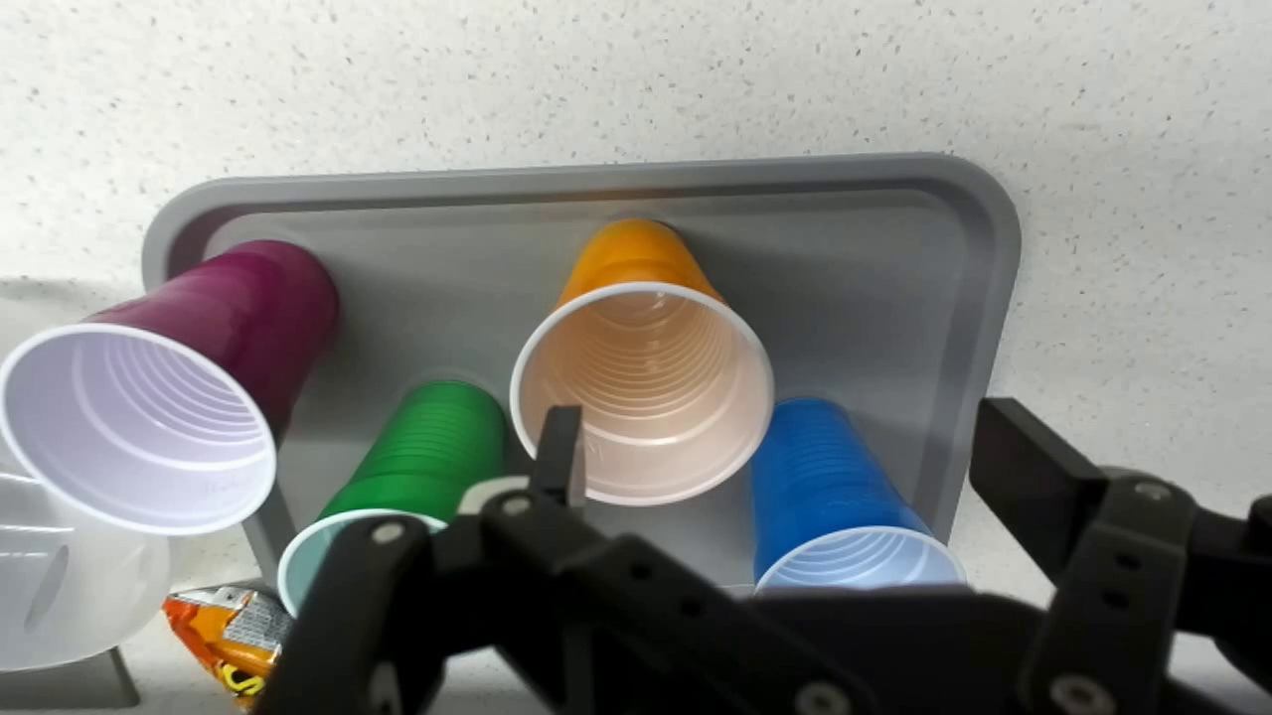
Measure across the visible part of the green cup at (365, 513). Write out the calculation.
Physical span ≈ 13.6 cm
Opposite edges: (279, 592), (493, 399)
Span in pixels = sqrt((493 - 279)^2 + (592 - 399)^2) = 288 px
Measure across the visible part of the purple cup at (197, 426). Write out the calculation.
Physical span ≈ 8.9 cm
Opposite edges: (140, 298), (239, 522)
Span in pixels = sqrt((239 - 140)^2 + (522 - 298)^2) = 245 px
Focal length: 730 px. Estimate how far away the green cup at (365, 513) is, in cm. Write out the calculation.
Distance from the camera = focal length * physical span / span in pixels = 730 * 13.6 / 288 = 34.5 cm
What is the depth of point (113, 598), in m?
0.391
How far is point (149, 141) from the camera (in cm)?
32.3
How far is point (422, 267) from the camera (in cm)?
35.5
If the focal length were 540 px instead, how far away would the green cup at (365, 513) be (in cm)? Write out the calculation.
Distance from the camera = focal length * physical span / span in pixels = 540 * 13.6 / 288 = 25.5 cm
